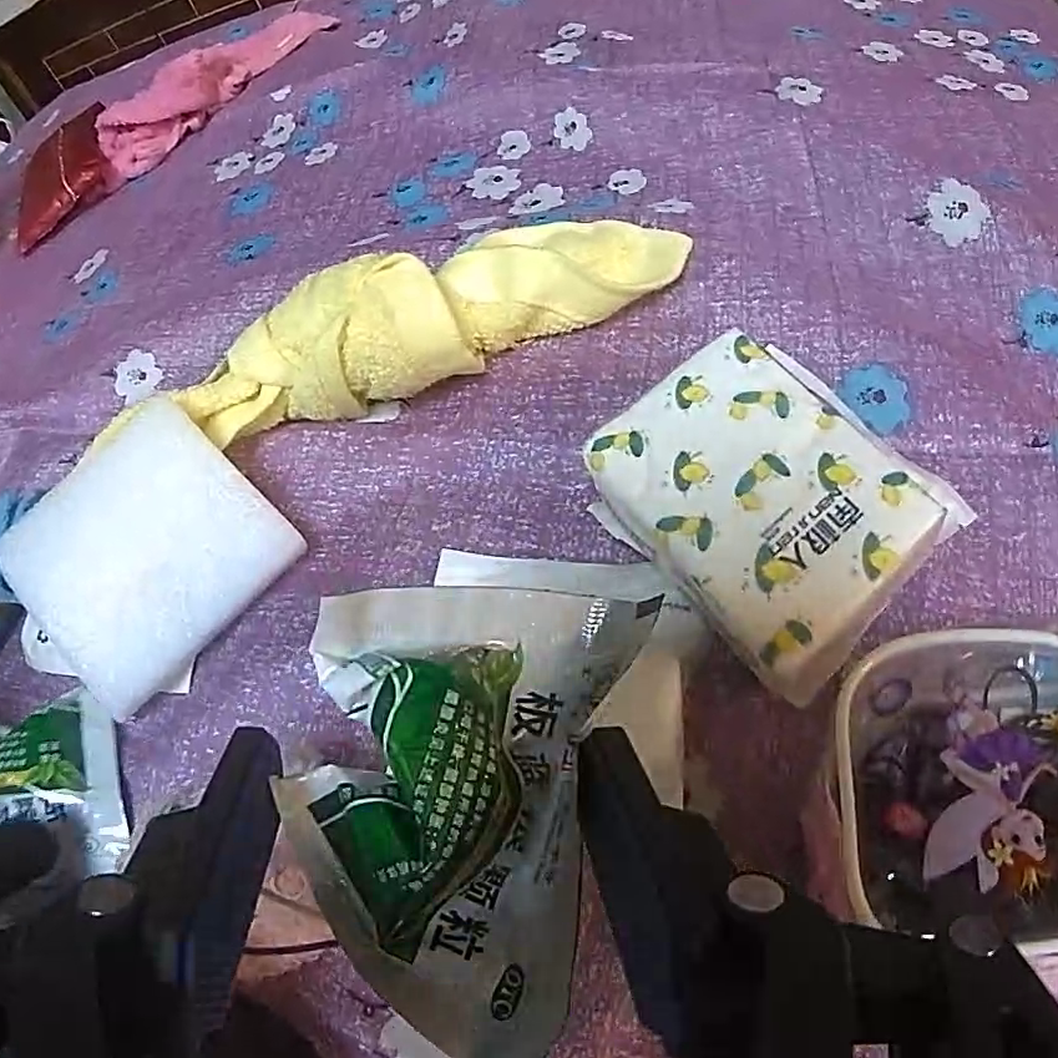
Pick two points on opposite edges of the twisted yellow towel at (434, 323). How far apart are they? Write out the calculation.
Real size ≈ 3.9 cm
Opposite edges: (409, 254), (453, 375)
Apparent size = √((453 - 409)² + (375 - 254)²) = 129 px
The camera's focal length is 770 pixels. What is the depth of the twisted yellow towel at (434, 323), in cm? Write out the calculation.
Distance = focal length × real size / apparent size = 770 × 3.9 / 129 = 23.3 cm
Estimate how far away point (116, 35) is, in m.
1.01
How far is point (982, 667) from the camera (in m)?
0.12
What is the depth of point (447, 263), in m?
0.23
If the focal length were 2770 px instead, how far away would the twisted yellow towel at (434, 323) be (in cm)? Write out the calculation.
Distance = focal length × real size / apparent size = 2770 × 3.9 / 129 = 83.7 cm
